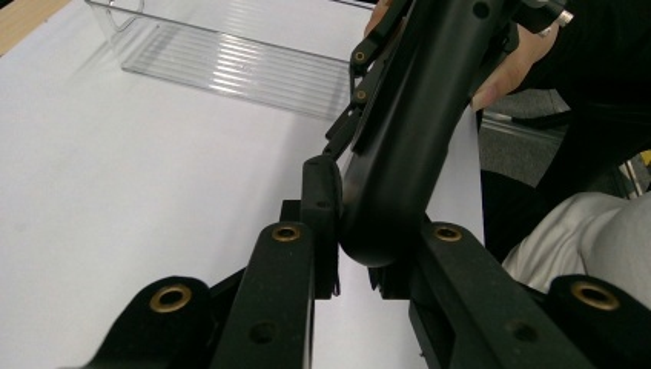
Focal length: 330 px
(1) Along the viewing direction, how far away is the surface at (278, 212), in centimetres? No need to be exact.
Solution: Approximately 28 centimetres.
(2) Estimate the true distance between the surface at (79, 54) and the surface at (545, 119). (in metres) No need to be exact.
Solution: Somewhere around 1.36 metres.
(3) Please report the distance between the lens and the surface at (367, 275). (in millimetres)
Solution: About 257 millimetres.
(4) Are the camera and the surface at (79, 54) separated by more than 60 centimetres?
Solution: no
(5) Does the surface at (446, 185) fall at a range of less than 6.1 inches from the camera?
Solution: no
